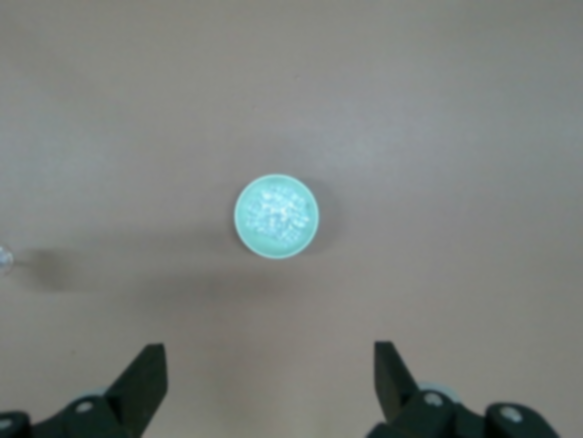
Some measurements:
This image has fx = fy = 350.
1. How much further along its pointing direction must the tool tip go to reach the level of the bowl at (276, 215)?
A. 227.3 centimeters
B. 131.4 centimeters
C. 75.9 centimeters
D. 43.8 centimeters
D
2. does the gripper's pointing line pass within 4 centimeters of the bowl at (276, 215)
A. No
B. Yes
B
